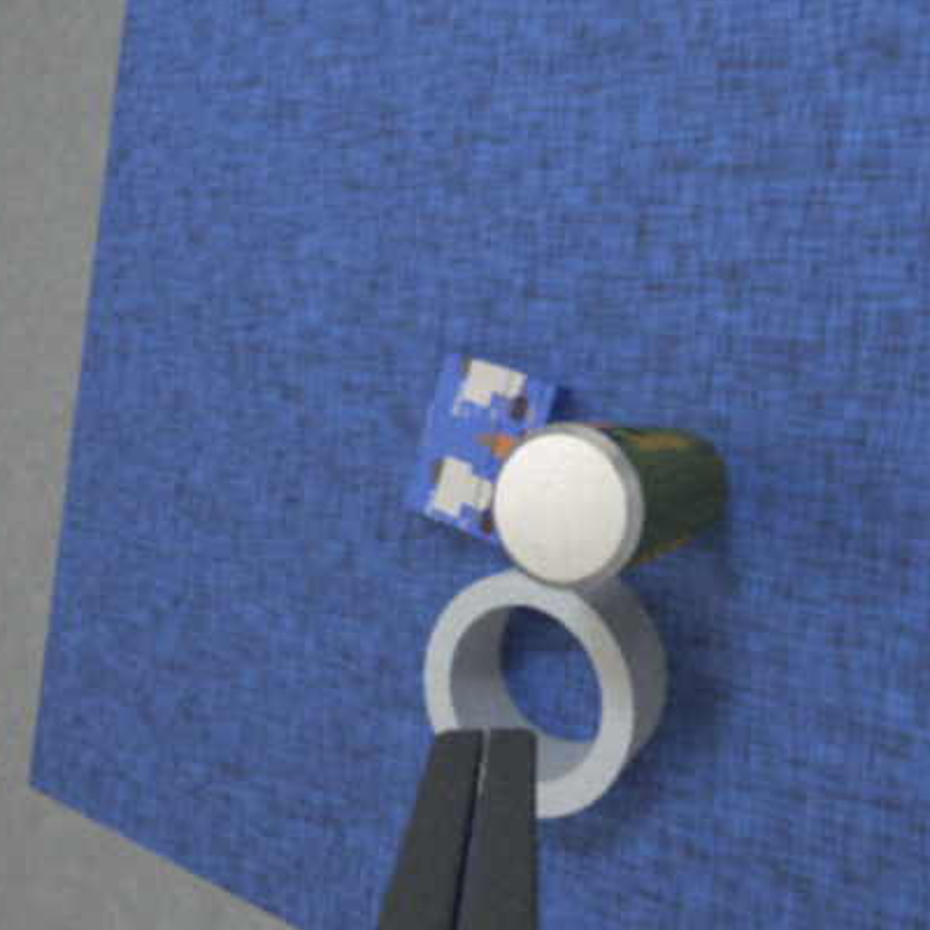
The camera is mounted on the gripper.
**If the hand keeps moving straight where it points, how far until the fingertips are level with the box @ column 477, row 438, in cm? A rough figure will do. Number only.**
27

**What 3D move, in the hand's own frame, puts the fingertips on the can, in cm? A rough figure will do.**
right 3, up 1, forward 12

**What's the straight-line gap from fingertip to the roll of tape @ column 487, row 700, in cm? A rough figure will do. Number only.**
28

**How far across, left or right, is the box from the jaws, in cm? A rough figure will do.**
left 3

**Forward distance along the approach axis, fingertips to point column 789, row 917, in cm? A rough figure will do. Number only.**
20

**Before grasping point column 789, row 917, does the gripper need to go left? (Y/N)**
N

